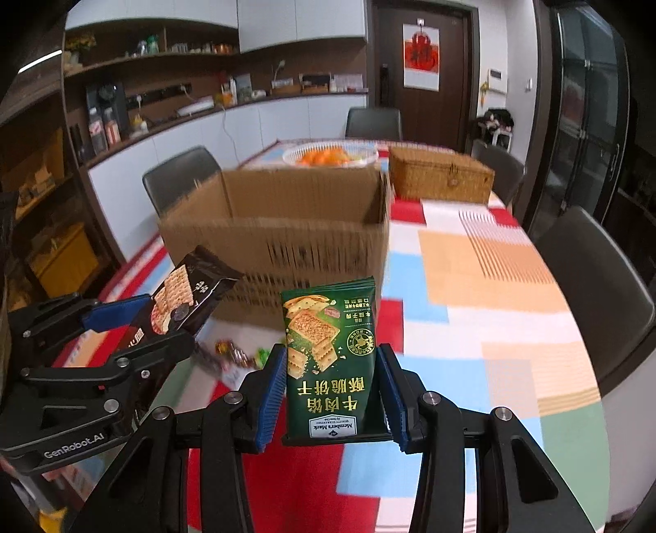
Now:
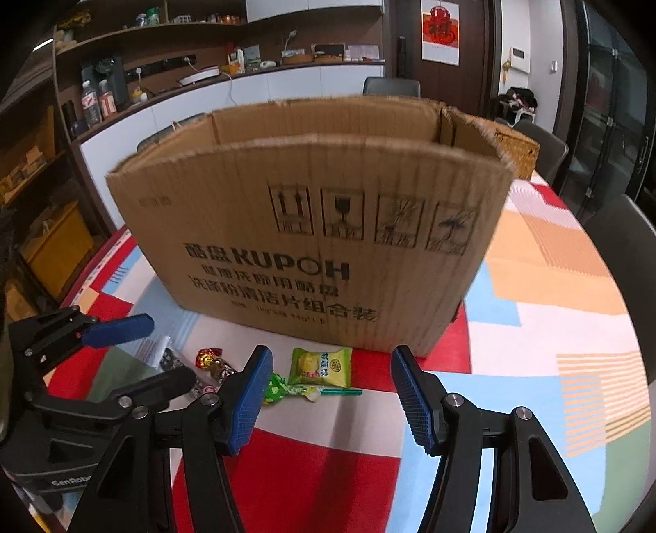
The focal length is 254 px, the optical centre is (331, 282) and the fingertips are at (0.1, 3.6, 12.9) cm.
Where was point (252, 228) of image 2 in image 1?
[257, 262]
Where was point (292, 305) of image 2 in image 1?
[280, 307]
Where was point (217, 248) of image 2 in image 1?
[236, 272]
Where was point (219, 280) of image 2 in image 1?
[235, 293]
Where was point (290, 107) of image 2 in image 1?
[277, 174]
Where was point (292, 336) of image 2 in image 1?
[279, 329]
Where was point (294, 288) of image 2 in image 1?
[281, 296]
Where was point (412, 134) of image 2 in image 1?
[359, 194]
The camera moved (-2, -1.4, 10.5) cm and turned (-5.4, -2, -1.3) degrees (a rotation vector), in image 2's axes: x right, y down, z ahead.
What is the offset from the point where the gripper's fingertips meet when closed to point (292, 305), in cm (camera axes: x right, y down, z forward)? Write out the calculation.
In image 1: (280, 307)
Lens distortion: small
Without the rotation = (280, 307) rotated by (5.4, 2, 1.3) degrees = (289, 282)
Parallax in y = 282 - 305 = -23 px
Pixels from centre = 282 - 282 = 0 px
Depth = (focal length * move down - pixels from centre * move ahead) / parallax = (254 * (-1.4) - 0 * 10.5) / (-23) = (-355.6 - 0) / (-23) = -355.6 / (-23) = 15.5 cm
Right of the camera = (x - centre x) * depth / focal length = (292 - 331) * 15.5 / 254 = -2.4 cm
Down from the camera = (y - centre y) * depth / focal length = (305 - 282) * 15.5 / 254 = 1.4 cm
From the fingertips = (right, down, depth) - fingertips = (-2.4, 1.4, 15.5) - (0.1, 3.6, 12.9) = (-2.5, -2.2, 2.6) cm
Would the fingertips close on that exact spot? no
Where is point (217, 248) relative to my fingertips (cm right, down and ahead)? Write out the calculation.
In image 1: (236, 272)
Lens distortion: small
Without the rotation = (236, 272) rotated by (5.4, 2, 1.3) degrees = (246, 246)
Parallax in x = 246 - 217 = 29 px
Pixels from centre = 246 - 331 = -85 px
Depth = (focal length * move right - pixels from centre * move ahead) / parallax = (254 * (-2) - (-85) * 10.5) / 29 = (-508 - (-892.5)) / 29 = 384.5 / 29 = 13.3 cm
Right of the camera ≈ -6.5 cm
Down from the camera ≈ -1.9 cm
From the fingertips = (right, down, depth) - fingertips = (-6.5, -1.9, 13.3) - (0.1, 3.6, 12.9) = (-6.6, -5.5, 0.4) cm
Would the fingertips close on that exact spot? no
